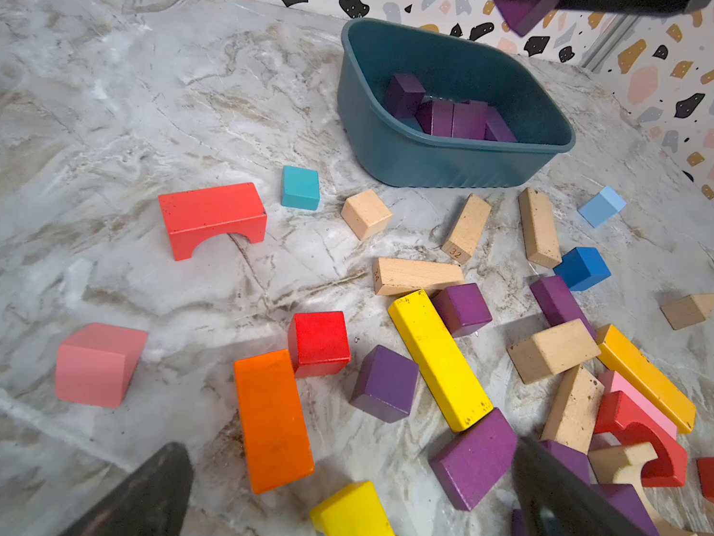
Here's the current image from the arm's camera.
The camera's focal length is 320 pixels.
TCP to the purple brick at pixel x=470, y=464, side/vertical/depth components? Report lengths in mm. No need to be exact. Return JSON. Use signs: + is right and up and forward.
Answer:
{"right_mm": 69, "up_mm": -94, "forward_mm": 59}
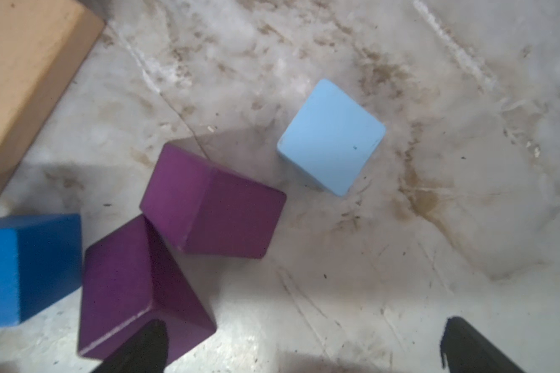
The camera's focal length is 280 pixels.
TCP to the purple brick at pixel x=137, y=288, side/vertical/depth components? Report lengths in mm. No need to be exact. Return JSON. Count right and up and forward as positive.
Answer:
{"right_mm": -61, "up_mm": 8, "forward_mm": 10}
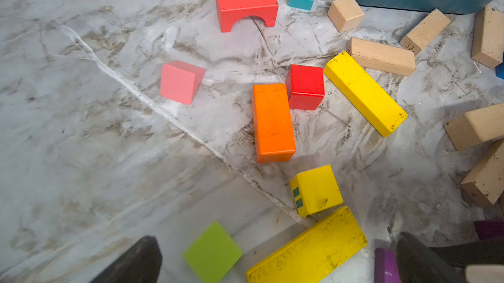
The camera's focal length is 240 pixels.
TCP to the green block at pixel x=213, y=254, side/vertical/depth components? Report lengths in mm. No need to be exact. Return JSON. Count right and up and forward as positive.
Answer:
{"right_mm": -44, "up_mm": -65, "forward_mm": 40}
